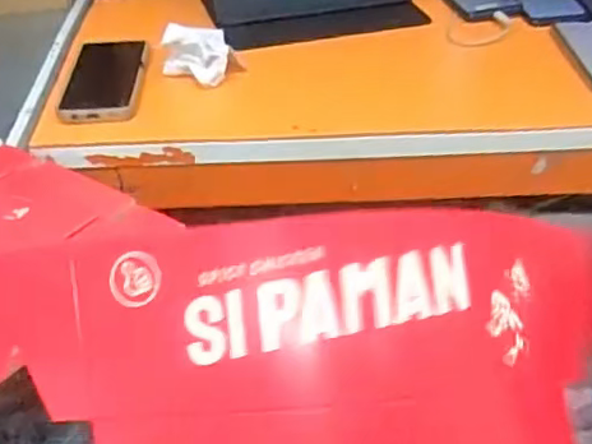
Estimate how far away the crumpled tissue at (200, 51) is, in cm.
77.1
